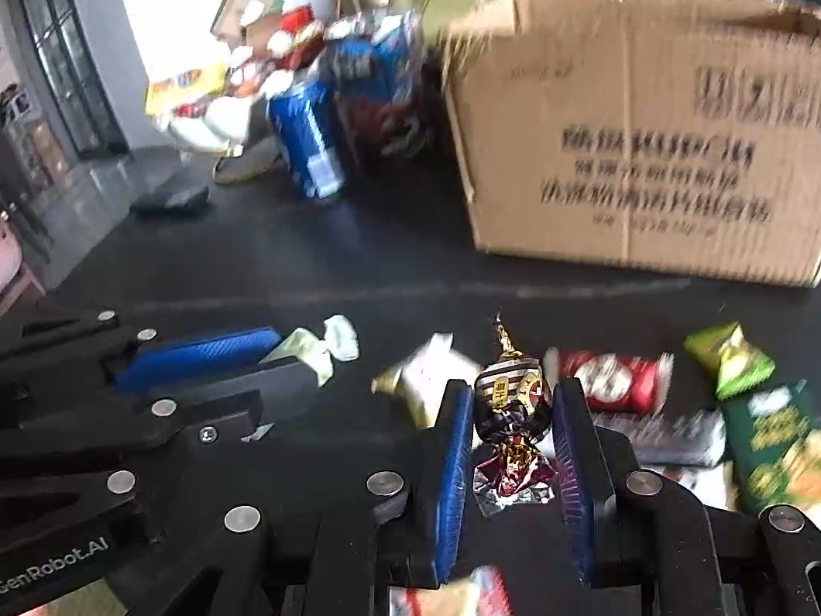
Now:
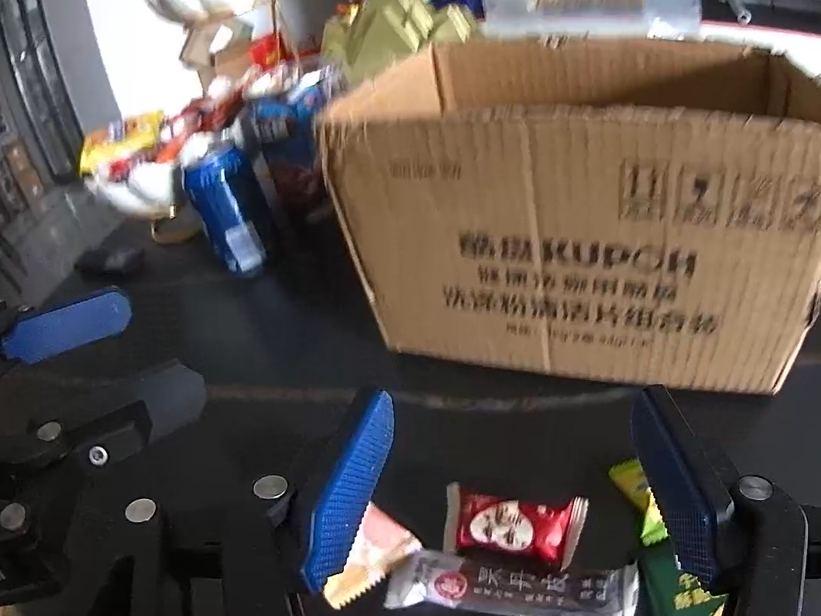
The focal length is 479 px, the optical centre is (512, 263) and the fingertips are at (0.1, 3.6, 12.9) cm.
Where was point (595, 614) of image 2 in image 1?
[687, 452]
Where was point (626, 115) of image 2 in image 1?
[702, 29]
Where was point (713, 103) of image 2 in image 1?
[763, 28]
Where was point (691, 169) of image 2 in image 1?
[750, 74]
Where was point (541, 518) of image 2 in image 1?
[635, 369]
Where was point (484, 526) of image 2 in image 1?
[587, 375]
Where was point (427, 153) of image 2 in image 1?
[545, 57]
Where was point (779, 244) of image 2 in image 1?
[816, 140]
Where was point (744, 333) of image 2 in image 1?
[790, 223]
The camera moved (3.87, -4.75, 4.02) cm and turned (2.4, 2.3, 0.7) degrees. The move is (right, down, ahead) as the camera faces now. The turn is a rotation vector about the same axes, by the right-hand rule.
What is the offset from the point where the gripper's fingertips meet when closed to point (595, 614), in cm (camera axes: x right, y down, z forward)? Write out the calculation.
In image 1: (687, 452)
Lens distortion: too large to triangulate
Depth by eye ≈ 14.8 cm
Right of the camera ≈ 3.2 cm
Down from the camera ≈ 13.7 cm
From the fingertips = (right, down, depth) − fingertips = (3.2, 13.7, 14.8) − (0.1, 3.6, 12.9) = (3.1, 10.1, 1.9) cm
Would the fingertips close on that exact spot? no
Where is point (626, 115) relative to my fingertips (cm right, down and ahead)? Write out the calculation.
In image 1: (702, 29)
Lens distortion: too large to triangulate
Depth by eye ≈ 15.5 cm
Right of the camera ≈ 3.9 cm
Down from the camera ≈ -5.1 cm
From the fingertips = (right, down, depth) − fingertips = (3.9, -5.1, 15.5) − (0.1, 3.6, 12.9) = (3.8, -8.7, 2.6) cm
Would the fingertips close on that exact spot? no
